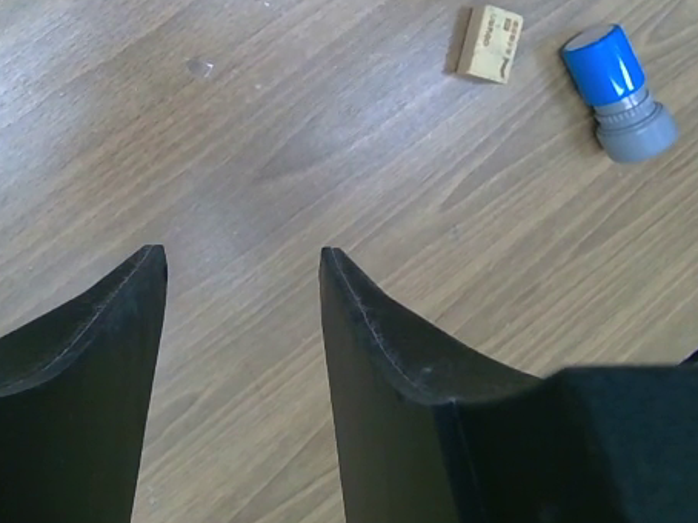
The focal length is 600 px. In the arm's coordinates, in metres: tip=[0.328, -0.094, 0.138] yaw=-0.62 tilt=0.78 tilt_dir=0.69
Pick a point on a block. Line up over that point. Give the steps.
Block: at (486, 54)
Going straight down, the gripper lands at: (184, 193)
Offset right in the image ≈ 0.139 m
Offset up in the image ≈ 0.061 m
Image right, in the arm's axes = (cos(yaw), sin(yaw)) = (cos(-0.62), sin(-0.62)) = (0.814, -0.581)
Image up, in the arm's axes = (-sin(yaw), cos(yaw)) = (0.581, 0.814)
Move = offset right × image right + offset up × image up = 0.139 × (0.814, -0.581) + 0.061 × (0.581, 0.814) = (0.149, -0.031) m
Goal = tip + move = (0.328, -0.094) + (0.149, -0.031) = (0.477, -0.125) m
Length of the move = √(0.149² + (-0.031)²) = 0.152 m
Lined up before moving (within 0.02 m)? 0.152 ≥ 0.02, so no
